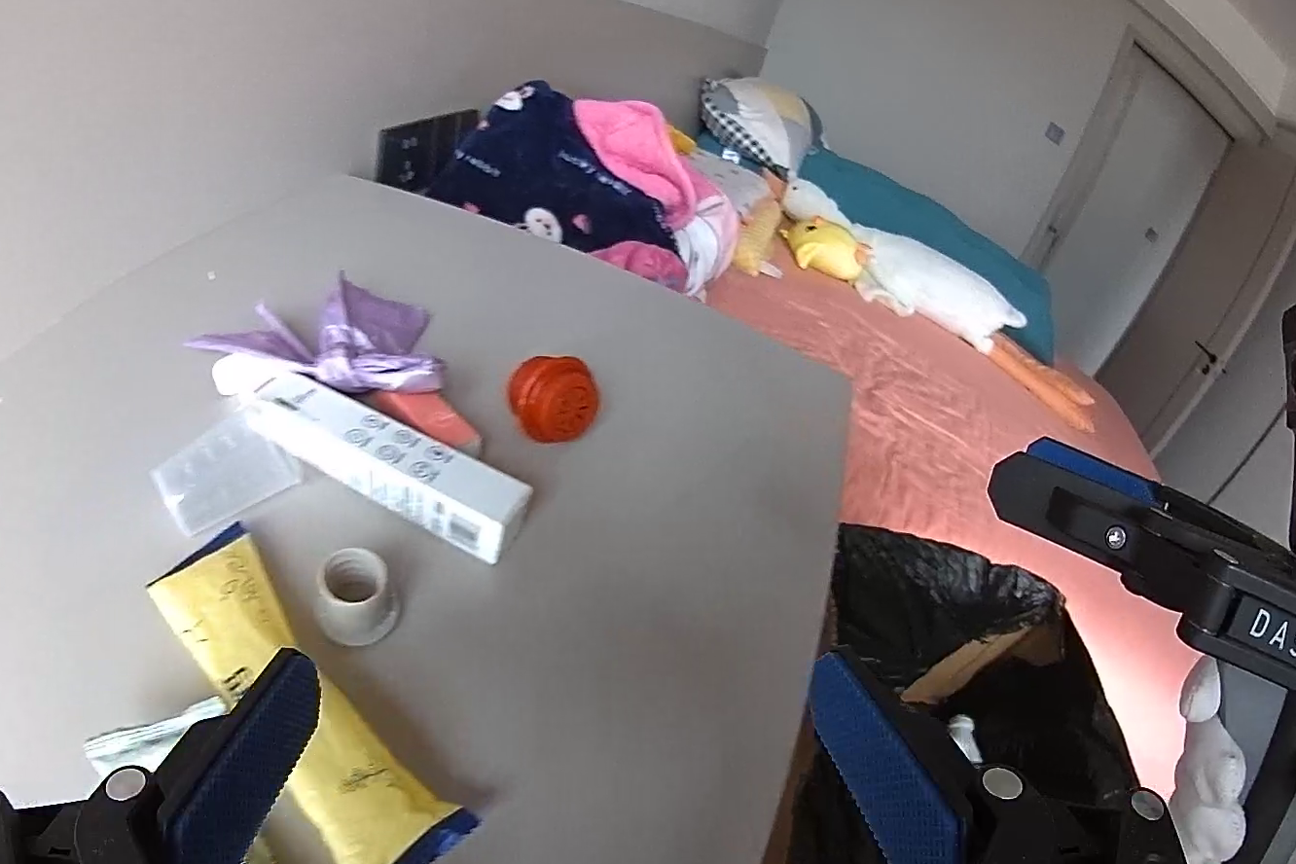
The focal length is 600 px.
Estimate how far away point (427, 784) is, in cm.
18.3
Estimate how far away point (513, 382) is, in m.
0.29
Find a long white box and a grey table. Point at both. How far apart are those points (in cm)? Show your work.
Long white box: at (391, 466), depth ≈ 23.6 cm
Grey table: at (615, 486), depth ≈ 29.4 cm
Difference across the image ≈ 9.5 cm
Depth difference = 29.4 - 23.6 = 5.8 cm
Distance = √(difference across the image² + depth difference²) = √(9.5² + 5.8²) = 11.1 cm
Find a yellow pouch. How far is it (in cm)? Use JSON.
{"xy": [351, 778], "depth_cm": 15.7}
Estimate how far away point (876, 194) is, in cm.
150.5
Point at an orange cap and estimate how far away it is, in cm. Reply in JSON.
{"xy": [554, 398], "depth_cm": 27.5}
